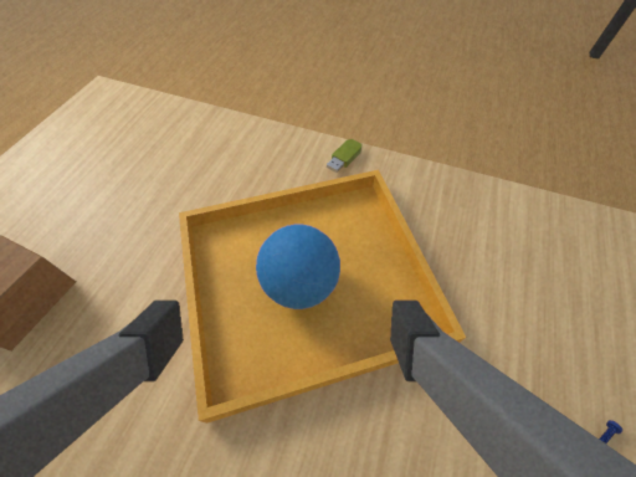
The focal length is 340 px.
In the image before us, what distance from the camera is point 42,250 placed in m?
0.27

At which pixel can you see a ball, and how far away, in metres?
[298,266], 0.204 metres

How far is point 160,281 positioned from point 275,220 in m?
0.10

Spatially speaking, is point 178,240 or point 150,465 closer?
point 150,465

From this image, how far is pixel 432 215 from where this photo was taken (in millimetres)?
295

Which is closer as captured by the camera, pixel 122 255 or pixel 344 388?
pixel 344 388

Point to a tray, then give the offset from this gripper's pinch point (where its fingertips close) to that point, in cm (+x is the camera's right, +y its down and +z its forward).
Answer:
(314,338), offset (0.8, 4.1, 12.2)

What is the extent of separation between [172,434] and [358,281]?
0.507ft

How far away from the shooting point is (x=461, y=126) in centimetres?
167.6

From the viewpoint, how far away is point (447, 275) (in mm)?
265

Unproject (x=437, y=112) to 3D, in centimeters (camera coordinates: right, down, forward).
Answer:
(60.4, -63.5, 173.0)

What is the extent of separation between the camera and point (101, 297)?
0.829 ft

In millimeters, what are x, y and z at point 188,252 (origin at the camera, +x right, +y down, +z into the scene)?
(-96, 11, 253)

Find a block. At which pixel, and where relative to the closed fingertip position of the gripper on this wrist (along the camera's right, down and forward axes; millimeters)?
(26, 291), offset (-180, 7, 111)

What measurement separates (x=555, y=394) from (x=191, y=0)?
2911 millimetres

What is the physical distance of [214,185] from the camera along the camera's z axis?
0.31 metres

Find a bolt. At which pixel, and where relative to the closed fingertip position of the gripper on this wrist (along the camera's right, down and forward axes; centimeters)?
(610, 431), offset (18.5, 8.8, 9.1)

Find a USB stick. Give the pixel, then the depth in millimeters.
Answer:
[344,155], 321 millimeters

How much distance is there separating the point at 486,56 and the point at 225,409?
238.3 centimetres

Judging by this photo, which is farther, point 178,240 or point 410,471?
point 178,240

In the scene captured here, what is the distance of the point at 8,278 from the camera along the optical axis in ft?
0.71

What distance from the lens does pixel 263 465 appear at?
19.8 cm
